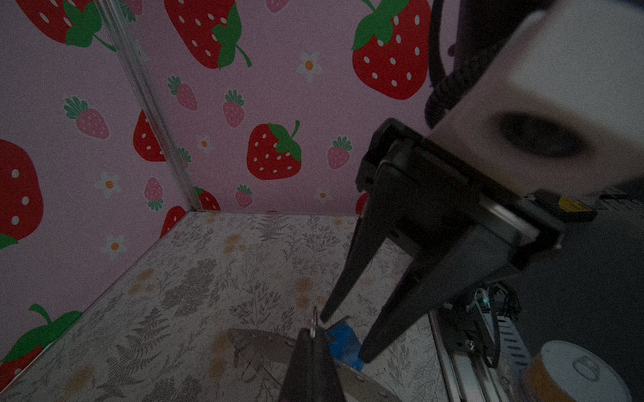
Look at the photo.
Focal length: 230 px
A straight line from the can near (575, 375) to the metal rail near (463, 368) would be 119 mm long.
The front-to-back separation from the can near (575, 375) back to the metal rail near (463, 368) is 72 mm.
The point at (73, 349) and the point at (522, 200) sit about 691 mm from each other.
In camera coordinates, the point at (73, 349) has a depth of 428 mm.
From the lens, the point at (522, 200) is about 108 mm away.
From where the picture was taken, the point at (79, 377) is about 387 mm away.
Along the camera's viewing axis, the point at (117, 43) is 568 mm out.
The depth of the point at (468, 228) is 105 mm.
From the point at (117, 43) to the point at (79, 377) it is 695 mm.
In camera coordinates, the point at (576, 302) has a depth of 398 mm.
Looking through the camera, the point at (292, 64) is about 540 mm away.
